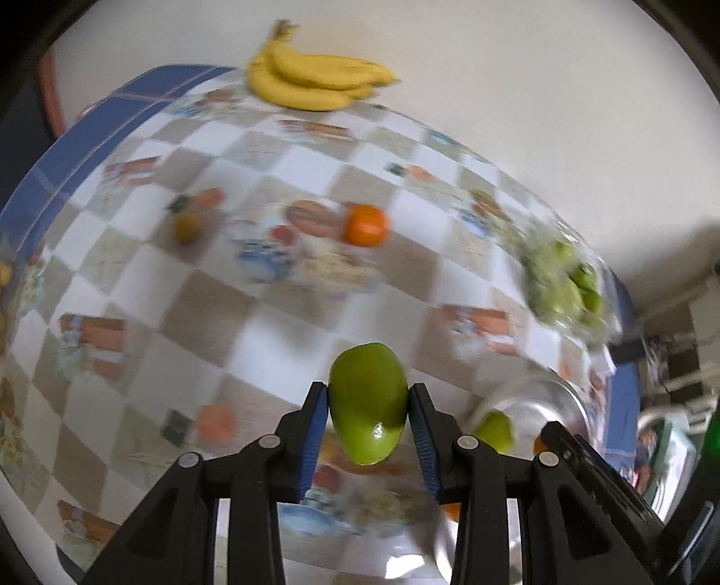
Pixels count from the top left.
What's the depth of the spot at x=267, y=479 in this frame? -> In camera coordinates, the spot at x=267, y=479 has a depth of 6.2 cm.
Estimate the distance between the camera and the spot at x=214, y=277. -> The distance between the lens and the spot at x=214, y=277 is 20.0 cm.
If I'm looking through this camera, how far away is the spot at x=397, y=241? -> In this image, the depth of the spot at x=397, y=241 is roughly 26.2 cm.
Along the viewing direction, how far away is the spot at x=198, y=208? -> Relative to the camera, the spot at x=198, y=208 sits at a depth of 21.4 cm.
